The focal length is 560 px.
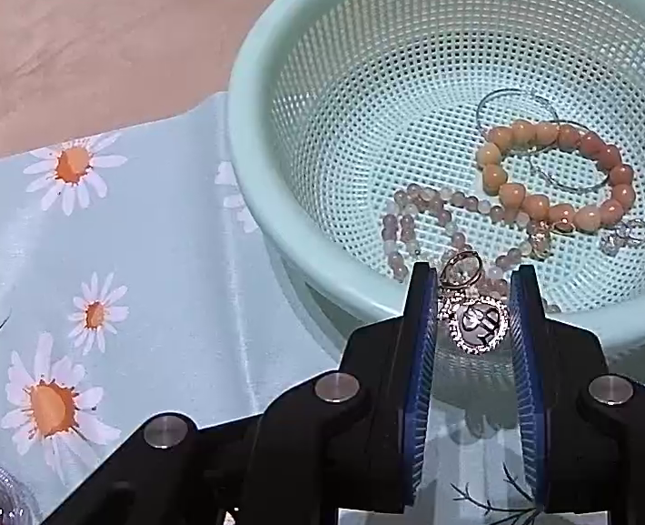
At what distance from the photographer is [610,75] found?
24.3cm

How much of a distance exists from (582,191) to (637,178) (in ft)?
0.10

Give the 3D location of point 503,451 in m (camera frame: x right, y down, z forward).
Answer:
(0.064, 0.074, 0.197)

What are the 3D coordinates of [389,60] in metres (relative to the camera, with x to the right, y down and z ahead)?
(0.032, -0.102, 0.270)

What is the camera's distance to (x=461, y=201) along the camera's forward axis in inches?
9.56

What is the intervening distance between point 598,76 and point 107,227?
0.857ft

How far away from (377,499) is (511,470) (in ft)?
0.45

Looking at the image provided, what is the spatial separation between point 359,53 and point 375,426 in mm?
215

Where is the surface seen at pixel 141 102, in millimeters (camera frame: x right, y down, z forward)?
(-107, -84, 301)

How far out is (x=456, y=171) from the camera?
25.3 cm

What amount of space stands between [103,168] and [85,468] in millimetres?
151

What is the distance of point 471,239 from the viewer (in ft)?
0.78

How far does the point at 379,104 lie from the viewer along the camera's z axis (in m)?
0.28

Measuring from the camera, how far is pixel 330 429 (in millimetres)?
82

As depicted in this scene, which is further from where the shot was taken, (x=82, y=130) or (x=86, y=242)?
(x=82, y=130)

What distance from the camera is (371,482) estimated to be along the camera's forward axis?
77 millimetres

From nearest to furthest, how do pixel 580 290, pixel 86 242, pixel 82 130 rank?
1. pixel 580 290
2. pixel 86 242
3. pixel 82 130

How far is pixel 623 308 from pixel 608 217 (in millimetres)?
103

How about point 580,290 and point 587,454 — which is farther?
point 580,290

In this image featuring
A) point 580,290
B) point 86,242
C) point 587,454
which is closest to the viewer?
point 587,454

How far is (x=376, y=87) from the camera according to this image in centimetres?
27.4

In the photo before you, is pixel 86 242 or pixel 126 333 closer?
pixel 126 333

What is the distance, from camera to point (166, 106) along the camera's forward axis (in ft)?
0.96
